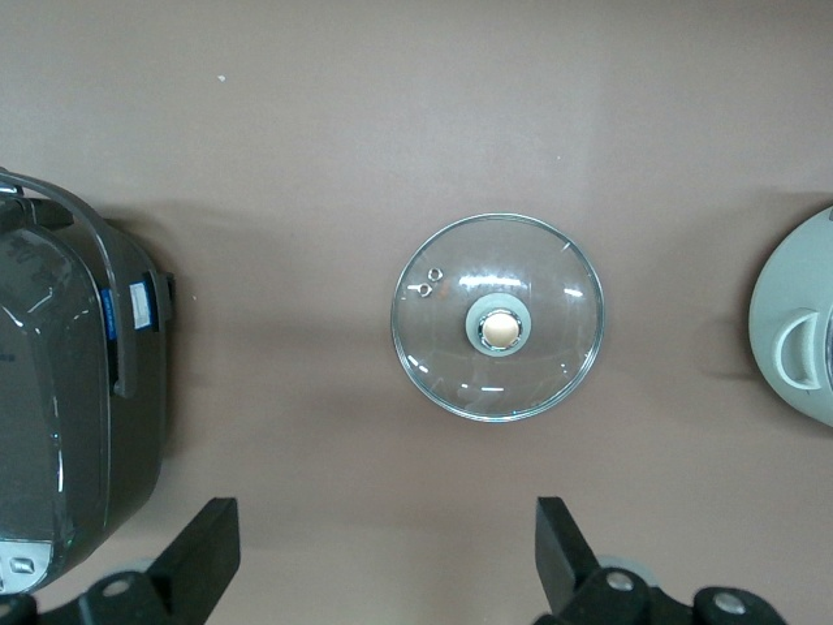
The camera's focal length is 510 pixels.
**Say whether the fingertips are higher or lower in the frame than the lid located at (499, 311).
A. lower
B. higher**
A

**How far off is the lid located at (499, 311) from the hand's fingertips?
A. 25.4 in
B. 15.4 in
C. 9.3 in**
B

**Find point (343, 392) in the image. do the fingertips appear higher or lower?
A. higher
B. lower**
B

